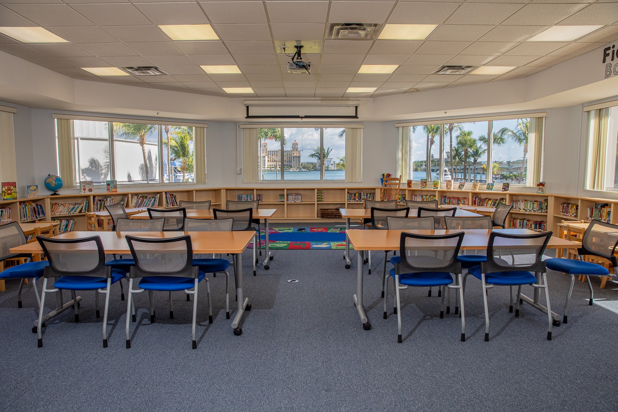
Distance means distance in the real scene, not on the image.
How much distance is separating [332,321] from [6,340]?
3.04 meters

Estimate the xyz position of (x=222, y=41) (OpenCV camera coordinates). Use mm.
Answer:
(-1288, -2450, 5172)

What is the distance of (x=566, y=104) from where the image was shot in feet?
23.6

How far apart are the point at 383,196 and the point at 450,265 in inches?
279

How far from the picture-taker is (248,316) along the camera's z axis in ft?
12.2

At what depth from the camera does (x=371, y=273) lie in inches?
206

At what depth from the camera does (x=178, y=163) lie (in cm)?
995

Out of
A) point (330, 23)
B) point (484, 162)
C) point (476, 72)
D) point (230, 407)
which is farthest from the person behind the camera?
point (484, 162)

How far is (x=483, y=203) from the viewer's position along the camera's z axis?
29.1 feet

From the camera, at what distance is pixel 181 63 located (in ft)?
20.5

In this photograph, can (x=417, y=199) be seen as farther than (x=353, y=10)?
Yes

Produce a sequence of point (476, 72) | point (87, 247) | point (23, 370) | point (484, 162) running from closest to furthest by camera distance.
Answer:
point (23, 370), point (87, 247), point (476, 72), point (484, 162)

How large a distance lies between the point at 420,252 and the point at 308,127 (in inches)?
312

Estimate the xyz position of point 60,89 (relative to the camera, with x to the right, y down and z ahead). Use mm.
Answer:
(-4824, -2260, 6746)

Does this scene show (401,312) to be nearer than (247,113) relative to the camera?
Yes

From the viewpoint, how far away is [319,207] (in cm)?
1066

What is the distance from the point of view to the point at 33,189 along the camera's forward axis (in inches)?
278

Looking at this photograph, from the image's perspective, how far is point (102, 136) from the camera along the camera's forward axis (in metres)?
8.73

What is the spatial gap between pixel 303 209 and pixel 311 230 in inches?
65.6

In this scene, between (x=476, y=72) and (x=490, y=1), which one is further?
(x=476, y=72)

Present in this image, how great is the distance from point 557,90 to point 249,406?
7.14 meters

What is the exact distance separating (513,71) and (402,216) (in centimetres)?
417

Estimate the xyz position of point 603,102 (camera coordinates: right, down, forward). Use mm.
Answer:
(5481, -1936, 6488)
